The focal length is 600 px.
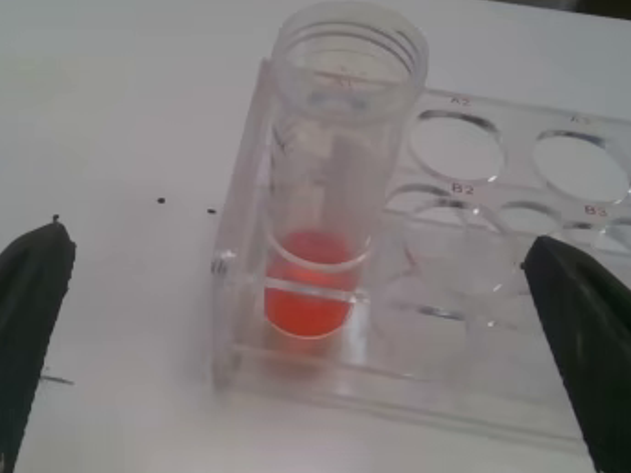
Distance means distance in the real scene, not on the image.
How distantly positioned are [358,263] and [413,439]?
0.07m

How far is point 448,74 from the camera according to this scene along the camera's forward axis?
30.8 cm

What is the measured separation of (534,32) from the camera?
335 millimetres

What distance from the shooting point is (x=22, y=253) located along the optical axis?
10.0 cm

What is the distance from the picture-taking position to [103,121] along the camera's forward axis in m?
0.26

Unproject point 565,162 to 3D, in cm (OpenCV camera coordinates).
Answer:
(7.3, -2.2, 18.7)

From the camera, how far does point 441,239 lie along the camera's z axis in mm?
168

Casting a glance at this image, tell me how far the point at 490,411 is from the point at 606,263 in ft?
0.21

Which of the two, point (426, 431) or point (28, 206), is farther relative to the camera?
point (28, 206)

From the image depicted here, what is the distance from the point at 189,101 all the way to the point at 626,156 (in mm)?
177

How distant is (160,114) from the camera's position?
0.27 metres

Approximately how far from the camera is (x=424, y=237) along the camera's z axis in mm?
168

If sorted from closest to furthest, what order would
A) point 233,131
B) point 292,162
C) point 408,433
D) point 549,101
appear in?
point 292,162, point 408,433, point 233,131, point 549,101

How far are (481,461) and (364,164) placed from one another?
117mm

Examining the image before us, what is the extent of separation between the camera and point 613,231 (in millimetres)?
178

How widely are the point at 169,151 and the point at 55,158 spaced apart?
0.05 meters

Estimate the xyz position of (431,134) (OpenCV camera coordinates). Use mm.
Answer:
(34, -30, 187)

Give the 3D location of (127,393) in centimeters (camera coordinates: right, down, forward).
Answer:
(-6.3, 5.3, 19.2)

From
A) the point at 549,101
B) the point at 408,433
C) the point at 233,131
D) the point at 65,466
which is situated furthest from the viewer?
the point at 549,101

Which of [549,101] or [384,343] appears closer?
[384,343]

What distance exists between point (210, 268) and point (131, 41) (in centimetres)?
13.8

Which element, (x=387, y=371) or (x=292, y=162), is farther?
(x=387, y=371)

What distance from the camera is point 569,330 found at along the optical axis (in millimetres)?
110
